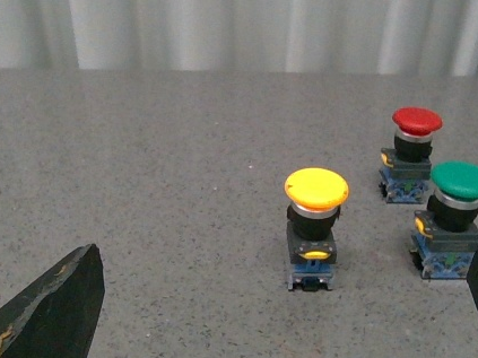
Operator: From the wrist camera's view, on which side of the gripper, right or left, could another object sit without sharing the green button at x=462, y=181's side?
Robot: Left
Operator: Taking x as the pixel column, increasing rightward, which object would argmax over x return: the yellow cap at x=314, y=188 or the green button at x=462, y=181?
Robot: The green button
